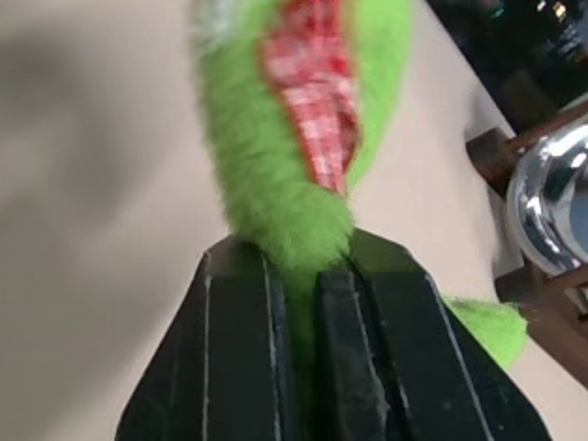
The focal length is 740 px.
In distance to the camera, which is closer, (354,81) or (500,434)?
(500,434)

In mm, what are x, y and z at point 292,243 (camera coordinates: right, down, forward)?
(0, 2, 81)

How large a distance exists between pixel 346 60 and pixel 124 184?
9.3 cm

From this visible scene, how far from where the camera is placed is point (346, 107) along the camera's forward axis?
0.10 metres

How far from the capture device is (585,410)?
428 mm

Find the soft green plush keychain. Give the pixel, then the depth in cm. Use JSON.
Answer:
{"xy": [297, 136], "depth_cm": 8.9}

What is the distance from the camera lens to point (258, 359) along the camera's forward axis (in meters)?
0.07

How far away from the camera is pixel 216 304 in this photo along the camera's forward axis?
7.4cm

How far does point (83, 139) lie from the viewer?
0.575ft

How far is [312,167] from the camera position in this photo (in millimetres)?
87

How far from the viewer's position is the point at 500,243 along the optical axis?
1.433ft

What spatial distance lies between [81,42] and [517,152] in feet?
1.07

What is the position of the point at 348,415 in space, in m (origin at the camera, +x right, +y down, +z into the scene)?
(0.005, 0.017, 0.066)

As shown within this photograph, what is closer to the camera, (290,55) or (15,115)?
(290,55)

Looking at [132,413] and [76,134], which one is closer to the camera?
[132,413]

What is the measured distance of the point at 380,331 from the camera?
2.81 inches

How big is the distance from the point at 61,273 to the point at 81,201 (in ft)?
0.07
